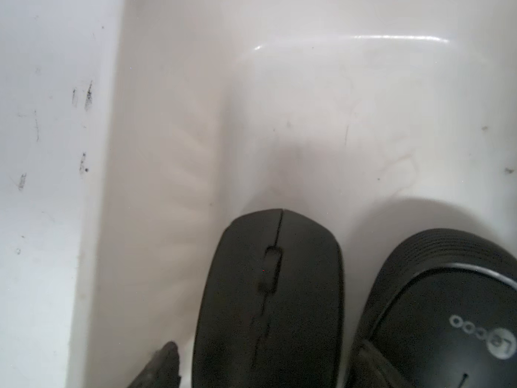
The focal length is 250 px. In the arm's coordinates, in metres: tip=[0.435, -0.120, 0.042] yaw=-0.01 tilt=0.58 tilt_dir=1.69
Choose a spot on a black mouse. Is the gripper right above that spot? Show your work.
Black mouse: pixel (456, 321)
Spot straight below the gripper: (265, 353)
Error right in the picture ≈ 0.066 m
Error up in the picture ≈ 0.015 m
Picture right, in the arm's axes = (cos(yaw), sin(yaw)) = (cos(-0.01), sin(-0.01)) = (1.000, -0.010)
Picture up, in the arm's axes = (-sin(yaw), cos(yaw)) = (0.010, 1.000)
Move = error right * picture right + error up * picture up = 0.066 * (1.000, -0.010) + 0.015 * (0.010, 1.000) = (0.066, 0.014) m
New position = tip + move = (0.435, -0.120) + (0.066, 0.014) = (0.501, -0.106) m
Length of the move = sqrt(0.066^2 + 0.014^2) = 0.067 m
Lined up (within 0.02 m)? 0.067 >= 0.02, so no
